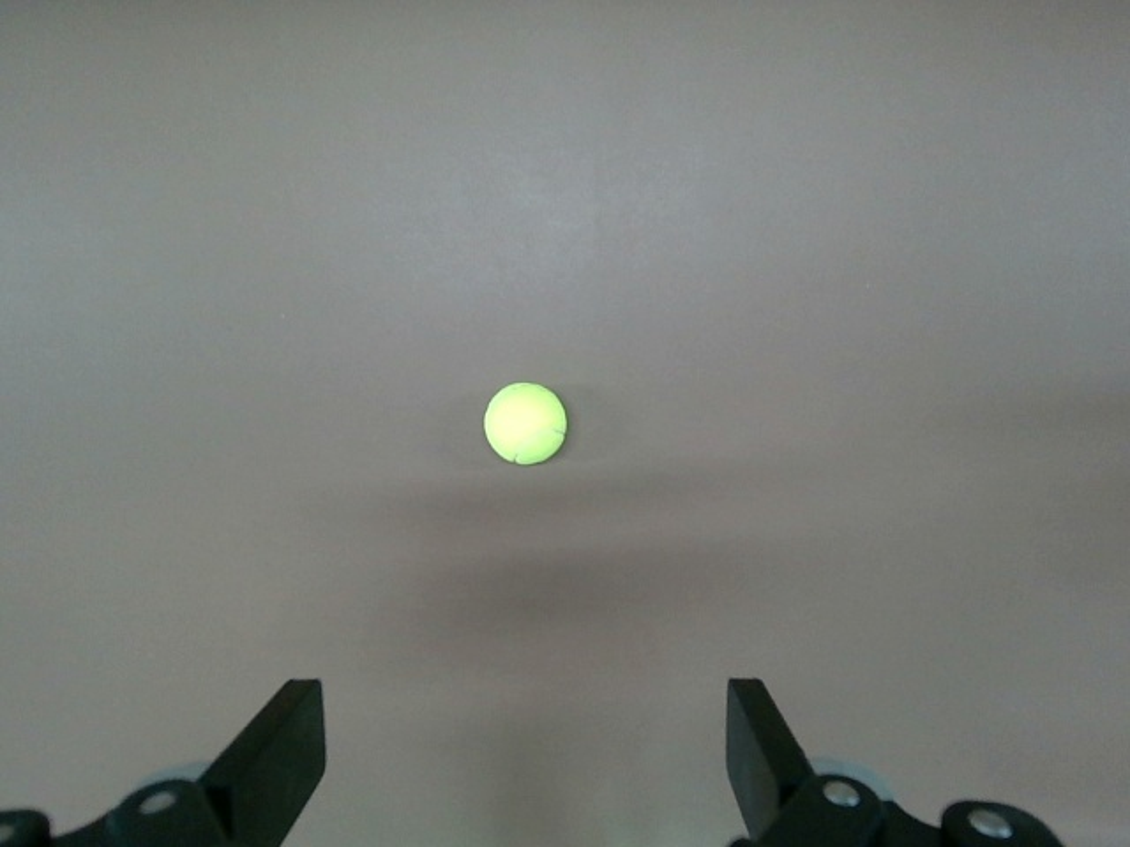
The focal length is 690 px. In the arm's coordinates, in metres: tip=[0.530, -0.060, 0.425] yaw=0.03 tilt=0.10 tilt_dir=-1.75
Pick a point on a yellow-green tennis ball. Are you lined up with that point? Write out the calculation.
Yellow-green tennis ball: pixel (523, 422)
Spot straight below the gripper: (567, 416)
Gap right in the image ≈ -0.034 m
Gap up in the image ≈ -0.001 m
Image right, in the arm's axes = (cos(yaw), sin(yaw)) = (cos(0.03), sin(0.03)) = (1.000, 0.030)
Image up, in the arm's axes = (-sin(yaw), cos(yaw)) = (-0.030, 1.000)
Move = gap right × image right + gap up × image up = -0.034 × (1.000, 0.030) + (-0.001) × (-0.030, 1.000) = (-0.034, -0.002) m
Target = tip + move = (0.530, -0.060) + (-0.034, -0.002) = (0.496, -0.062) m
Length of the move = √((-0.034)² + (-0.002)²) = 0.034 m
Lined up (within 0.02 m)? 0.034 ≥ 0.02, so no
